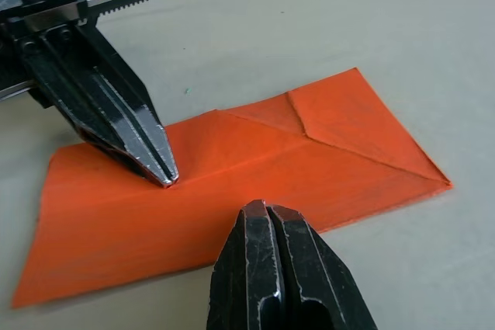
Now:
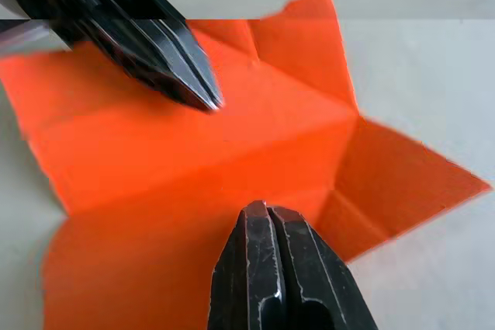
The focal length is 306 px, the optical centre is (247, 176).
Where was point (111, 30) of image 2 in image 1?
moved
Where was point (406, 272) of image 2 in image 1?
out of view
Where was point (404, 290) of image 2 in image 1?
out of view
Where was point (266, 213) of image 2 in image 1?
on the gripper
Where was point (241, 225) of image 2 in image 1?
on the gripper
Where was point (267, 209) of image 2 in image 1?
on the gripper
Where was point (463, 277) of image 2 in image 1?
out of view
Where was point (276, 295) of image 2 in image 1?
on the gripper
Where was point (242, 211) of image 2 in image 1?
on the gripper
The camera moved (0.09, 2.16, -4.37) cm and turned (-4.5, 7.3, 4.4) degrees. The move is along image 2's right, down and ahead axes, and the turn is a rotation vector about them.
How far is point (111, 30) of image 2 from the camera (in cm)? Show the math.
In image 1: it moved, so can't triangulate
Estimated depth ≈ 11.3 cm
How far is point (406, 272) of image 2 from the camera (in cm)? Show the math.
In image 1: out of view, so can't triangulate
Estimated depth ≈ 10.5 cm
